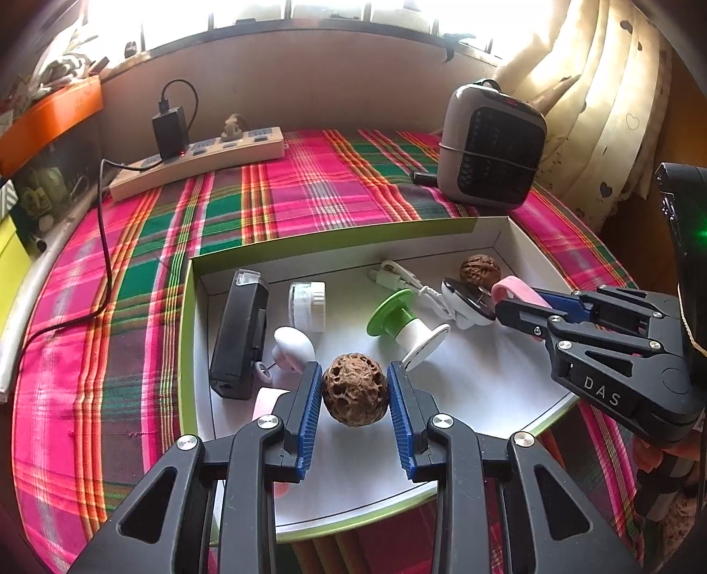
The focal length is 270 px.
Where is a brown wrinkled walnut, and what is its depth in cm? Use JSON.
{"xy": [354, 389], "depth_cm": 10.4}
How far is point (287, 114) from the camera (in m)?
0.40
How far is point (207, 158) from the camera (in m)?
0.27
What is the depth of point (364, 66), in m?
0.35
